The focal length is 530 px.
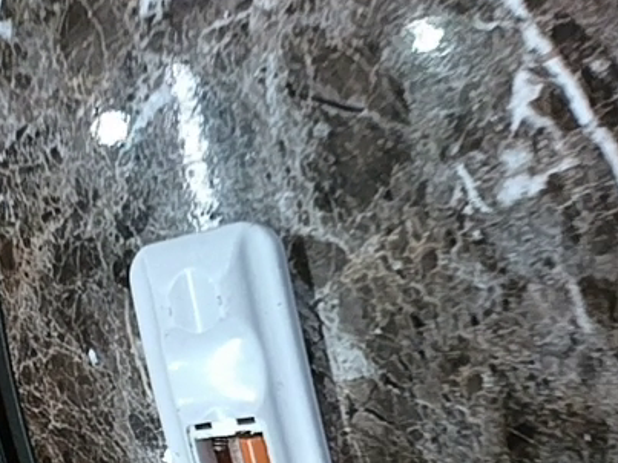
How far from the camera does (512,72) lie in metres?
0.152

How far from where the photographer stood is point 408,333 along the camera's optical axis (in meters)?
0.154

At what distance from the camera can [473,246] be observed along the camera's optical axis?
0.497 feet

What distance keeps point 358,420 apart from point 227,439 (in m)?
0.041

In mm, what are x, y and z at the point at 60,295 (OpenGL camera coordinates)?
(-91, -22, -177)

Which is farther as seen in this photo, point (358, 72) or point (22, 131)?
point (22, 131)

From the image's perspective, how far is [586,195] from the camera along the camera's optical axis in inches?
5.72

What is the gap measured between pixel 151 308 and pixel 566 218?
0.419ft

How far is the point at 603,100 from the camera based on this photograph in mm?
146

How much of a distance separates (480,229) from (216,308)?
8.0 centimetres

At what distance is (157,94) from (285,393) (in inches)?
4.28

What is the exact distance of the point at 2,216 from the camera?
18.5 cm

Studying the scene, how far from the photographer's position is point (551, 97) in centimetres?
14.9

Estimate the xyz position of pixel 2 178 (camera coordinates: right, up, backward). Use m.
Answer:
(-0.123, 0.022, -0.186)

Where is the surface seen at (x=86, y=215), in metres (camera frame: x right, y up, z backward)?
(-0.080, 0.006, -0.177)

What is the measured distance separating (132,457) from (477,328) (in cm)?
12.6

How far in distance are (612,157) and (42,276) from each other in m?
0.202

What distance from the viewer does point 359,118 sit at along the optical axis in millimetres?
160

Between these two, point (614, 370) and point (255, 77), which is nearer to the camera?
point (614, 370)

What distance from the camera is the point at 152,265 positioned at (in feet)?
0.495
